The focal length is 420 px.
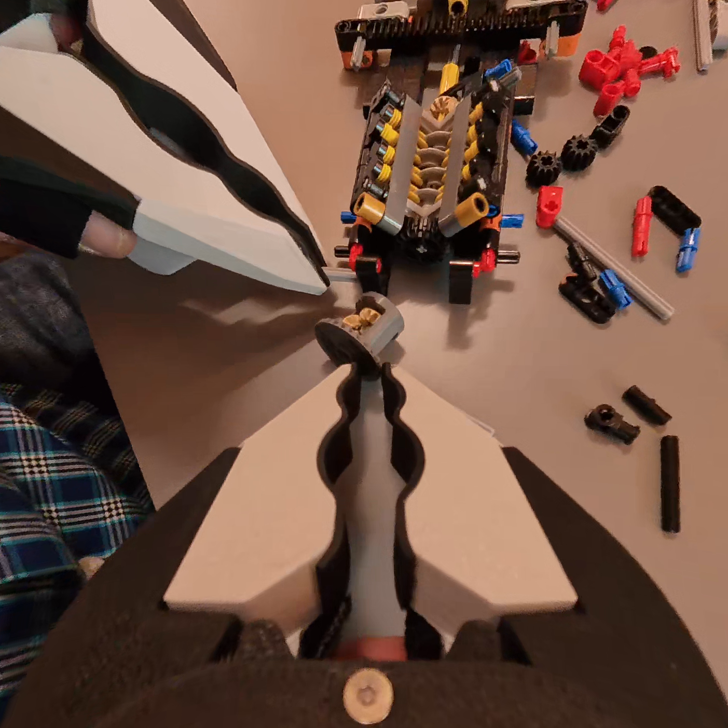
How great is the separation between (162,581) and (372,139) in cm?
15.7

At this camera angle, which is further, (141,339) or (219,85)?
(141,339)

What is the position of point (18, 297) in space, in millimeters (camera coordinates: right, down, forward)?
(-230, -41, 289)

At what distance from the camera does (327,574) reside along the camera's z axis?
0.067 meters

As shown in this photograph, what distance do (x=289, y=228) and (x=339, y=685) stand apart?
13.2 centimetres

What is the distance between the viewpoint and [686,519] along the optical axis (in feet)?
0.423

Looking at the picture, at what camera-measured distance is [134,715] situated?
0.044 metres

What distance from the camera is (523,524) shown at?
73 millimetres

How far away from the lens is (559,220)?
169 millimetres

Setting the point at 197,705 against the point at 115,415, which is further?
the point at 115,415

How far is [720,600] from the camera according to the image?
0.120m

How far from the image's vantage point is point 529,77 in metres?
0.190

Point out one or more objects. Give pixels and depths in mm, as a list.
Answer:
- chassis (436, 178): 158 mm
- differential (358, 330): 148 mm

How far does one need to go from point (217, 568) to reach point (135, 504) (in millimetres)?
124

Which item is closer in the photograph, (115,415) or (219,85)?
(219,85)

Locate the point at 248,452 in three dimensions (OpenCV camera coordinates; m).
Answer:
(-0.026, 0.020, 0.092)

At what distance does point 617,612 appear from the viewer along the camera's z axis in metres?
0.058

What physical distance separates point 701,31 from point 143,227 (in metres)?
0.239
